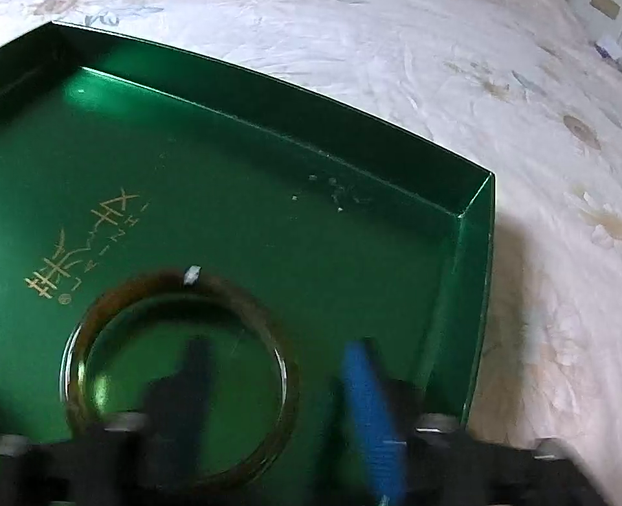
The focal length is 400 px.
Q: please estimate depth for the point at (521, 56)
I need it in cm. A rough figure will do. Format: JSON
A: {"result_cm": 45}
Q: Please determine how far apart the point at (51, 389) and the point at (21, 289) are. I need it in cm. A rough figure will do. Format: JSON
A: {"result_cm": 4}
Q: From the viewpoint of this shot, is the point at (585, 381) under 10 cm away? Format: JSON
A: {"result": false}
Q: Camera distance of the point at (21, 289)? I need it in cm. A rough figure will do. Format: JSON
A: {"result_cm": 12}
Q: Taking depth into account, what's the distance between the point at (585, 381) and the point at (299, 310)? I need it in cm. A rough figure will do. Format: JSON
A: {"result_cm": 14}
